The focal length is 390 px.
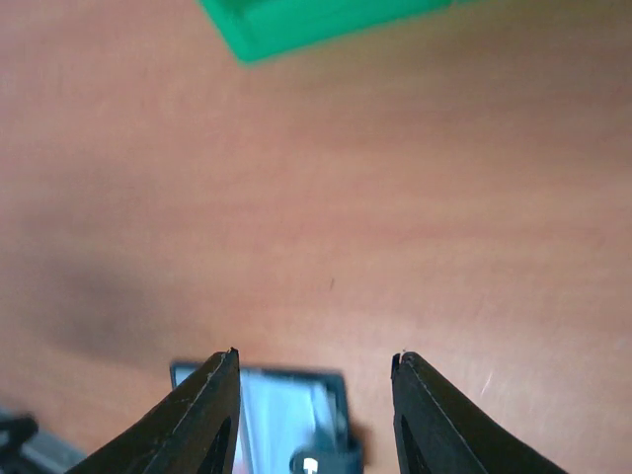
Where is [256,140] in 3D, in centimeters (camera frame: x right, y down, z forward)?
(-3.8, -6.3, 26.2)

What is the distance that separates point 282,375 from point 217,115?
18.8 cm

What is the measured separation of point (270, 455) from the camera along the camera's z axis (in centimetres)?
26.7

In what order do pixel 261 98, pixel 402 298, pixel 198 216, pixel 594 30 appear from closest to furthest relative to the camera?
pixel 594 30
pixel 402 298
pixel 261 98
pixel 198 216

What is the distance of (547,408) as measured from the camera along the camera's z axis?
189mm

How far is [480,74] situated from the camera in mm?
191

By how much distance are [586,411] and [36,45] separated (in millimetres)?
533

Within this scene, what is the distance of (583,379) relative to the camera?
7.11 inches

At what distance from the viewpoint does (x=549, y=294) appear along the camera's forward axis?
0.605 ft

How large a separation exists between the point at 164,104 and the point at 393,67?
0.185m

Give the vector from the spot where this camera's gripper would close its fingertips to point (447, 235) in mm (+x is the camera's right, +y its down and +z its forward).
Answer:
(71, -33, 110)

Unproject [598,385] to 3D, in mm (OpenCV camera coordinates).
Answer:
(132, 70, 178)

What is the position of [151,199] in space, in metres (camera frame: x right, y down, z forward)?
(-0.133, -0.028, 0.319)

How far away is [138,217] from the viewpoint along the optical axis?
12.98 inches

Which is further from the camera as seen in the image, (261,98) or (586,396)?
(261,98)

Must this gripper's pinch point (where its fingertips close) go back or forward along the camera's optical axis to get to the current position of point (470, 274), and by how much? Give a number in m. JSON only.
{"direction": "forward", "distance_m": 0.106}

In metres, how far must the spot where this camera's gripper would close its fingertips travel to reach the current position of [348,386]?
0.162

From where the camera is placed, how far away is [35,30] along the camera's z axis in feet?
1.269

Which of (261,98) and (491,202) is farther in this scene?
(261,98)

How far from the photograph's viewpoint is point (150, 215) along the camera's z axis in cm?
32.2

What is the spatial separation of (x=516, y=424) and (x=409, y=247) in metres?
0.105

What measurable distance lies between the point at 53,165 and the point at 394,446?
1.314ft

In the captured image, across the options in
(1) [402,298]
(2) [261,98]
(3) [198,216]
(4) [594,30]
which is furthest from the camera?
(3) [198,216]

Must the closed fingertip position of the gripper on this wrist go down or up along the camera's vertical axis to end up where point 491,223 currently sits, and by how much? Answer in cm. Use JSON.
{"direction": "up", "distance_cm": 3.9}

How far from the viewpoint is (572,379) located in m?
0.183

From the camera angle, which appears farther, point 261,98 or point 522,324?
point 261,98

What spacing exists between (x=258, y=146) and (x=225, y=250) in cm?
7.9
